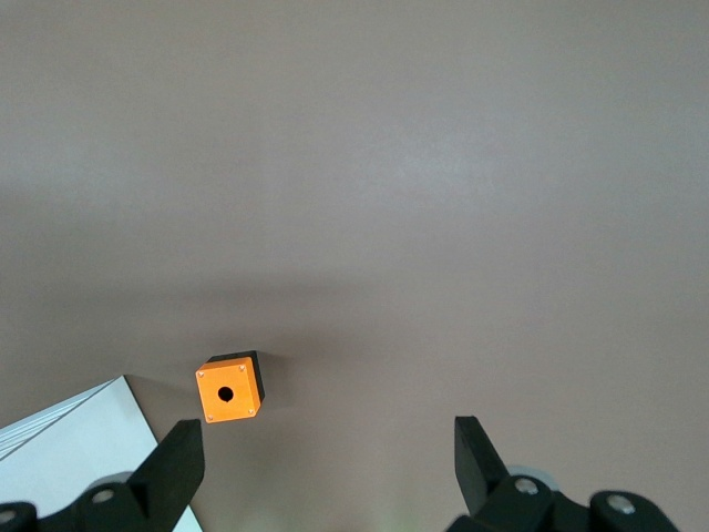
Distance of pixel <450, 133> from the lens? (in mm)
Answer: 608
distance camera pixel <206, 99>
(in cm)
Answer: 60.5
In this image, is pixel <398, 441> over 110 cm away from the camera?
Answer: no
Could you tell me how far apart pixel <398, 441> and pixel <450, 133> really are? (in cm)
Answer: 47.2
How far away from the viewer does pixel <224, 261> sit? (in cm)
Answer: 63.5
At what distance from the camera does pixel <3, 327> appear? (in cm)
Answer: 64.9
